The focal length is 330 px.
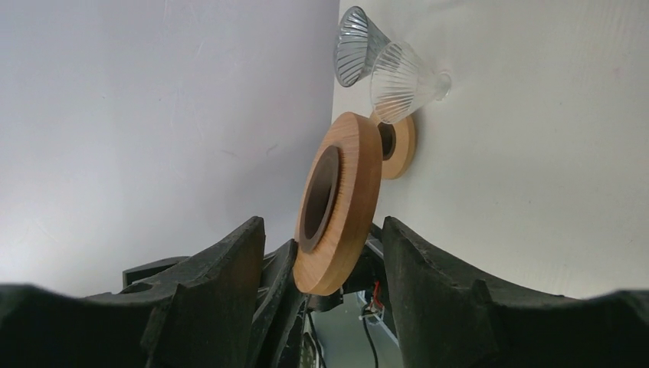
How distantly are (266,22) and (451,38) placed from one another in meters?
0.44

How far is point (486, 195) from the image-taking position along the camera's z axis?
367 mm

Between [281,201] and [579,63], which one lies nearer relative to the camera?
[579,63]

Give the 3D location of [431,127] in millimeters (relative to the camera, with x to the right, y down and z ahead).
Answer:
(144, -76, 446)

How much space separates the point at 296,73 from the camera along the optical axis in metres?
0.75

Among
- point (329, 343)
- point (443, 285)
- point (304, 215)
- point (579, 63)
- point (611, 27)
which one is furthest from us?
point (329, 343)

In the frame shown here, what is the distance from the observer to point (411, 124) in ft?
1.51

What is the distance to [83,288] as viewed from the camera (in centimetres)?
71.0

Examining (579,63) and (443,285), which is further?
(579,63)

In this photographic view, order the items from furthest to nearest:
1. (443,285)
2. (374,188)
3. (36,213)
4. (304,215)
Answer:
(36,213) > (304,215) > (374,188) > (443,285)

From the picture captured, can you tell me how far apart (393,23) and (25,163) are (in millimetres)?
697

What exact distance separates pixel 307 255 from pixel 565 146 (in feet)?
0.85

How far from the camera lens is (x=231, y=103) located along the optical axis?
0.72 metres

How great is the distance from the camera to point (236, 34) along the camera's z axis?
680 millimetres

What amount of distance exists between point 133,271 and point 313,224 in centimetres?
46.6

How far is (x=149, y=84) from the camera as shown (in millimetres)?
646

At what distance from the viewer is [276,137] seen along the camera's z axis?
0.78 m

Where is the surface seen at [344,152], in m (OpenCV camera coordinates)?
(0.009, -0.015, 0.156)

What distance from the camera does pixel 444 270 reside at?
0.277 feet

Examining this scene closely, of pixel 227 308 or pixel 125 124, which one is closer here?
pixel 227 308

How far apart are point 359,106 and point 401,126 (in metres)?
0.17

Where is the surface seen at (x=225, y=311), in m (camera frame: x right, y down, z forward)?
(-0.026, 0.034, 0.088)

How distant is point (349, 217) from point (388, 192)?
0.42 m
